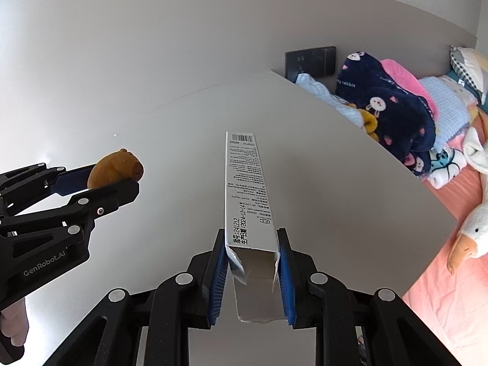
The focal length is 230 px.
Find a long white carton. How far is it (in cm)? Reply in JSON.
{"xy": [251, 234], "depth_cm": 11.0}
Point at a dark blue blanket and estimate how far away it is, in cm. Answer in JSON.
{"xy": [406, 128], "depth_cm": 38.9}
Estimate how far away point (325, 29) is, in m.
0.466
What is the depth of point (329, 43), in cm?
50.2
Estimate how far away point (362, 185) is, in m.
0.259
